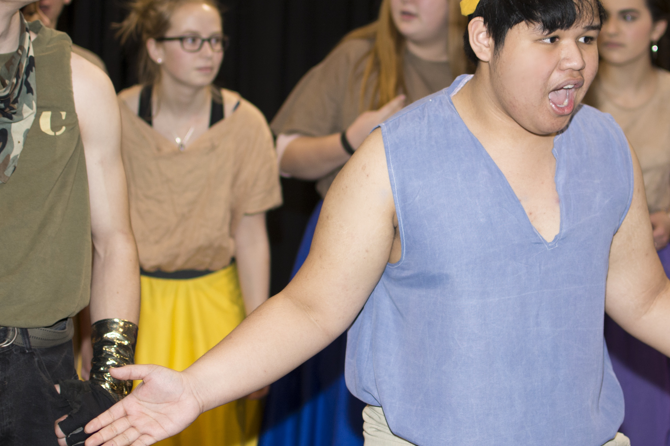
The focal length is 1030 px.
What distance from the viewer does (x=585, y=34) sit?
5.21ft

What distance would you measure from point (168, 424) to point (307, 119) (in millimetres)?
1626

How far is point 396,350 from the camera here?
1.65 meters

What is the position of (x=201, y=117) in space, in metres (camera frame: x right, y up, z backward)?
(-0.38, 0.30, -2.95)

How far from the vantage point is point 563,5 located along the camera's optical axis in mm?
1556

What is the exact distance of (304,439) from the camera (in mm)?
3025

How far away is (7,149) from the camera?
185cm

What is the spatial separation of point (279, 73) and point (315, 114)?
2.18 m

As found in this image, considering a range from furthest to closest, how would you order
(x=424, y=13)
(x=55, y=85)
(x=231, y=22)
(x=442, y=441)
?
(x=231, y=22) → (x=424, y=13) → (x=55, y=85) → (x=442, y=441)

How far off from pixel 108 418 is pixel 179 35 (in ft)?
5.02

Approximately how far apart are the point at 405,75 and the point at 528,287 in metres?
1.44

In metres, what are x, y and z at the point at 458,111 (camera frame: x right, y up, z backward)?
(0.20, 0.18, -1.67)

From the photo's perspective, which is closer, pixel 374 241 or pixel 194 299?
pixel 374 241

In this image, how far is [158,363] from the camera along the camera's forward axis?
2.89 meters

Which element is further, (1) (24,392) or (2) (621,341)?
(2) (621,341)

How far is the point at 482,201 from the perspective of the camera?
1588 millimetres

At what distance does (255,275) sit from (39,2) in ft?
3.46

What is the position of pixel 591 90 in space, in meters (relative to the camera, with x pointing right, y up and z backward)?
(0.77, 0.40, -3.07)

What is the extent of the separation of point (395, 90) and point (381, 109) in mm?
155

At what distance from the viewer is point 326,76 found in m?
3.05

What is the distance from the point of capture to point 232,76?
5.21m

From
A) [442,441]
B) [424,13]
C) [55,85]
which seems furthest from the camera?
[424,13]
